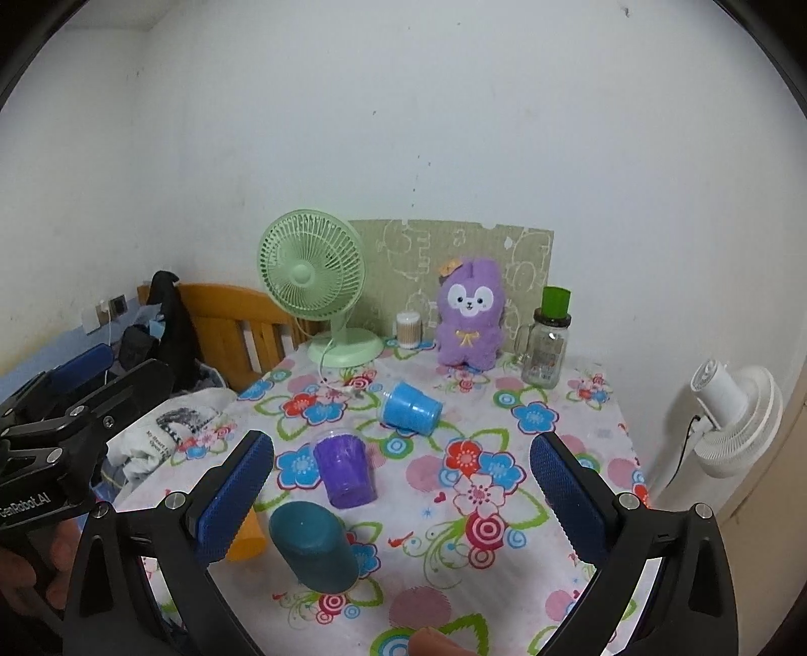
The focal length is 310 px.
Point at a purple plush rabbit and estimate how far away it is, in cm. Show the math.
Location: (472, 292)
Edge pixels: (469, 365), (471, 259)
Size in pixels = sqrt((471 - 469)^2 + (365 - 259)^2) = 106 px
True size ≈ 21.9 cm
Distance = focal length * true size / size in pixels = 310 * 21.9 / 106 = 64.0 cm
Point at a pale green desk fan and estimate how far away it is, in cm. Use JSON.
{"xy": [309, 254], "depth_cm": 50.1}
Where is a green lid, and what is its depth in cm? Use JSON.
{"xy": [556, 297], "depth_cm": 48.7}
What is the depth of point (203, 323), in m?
0.923
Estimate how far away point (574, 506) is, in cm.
7.2
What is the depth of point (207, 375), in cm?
97.5
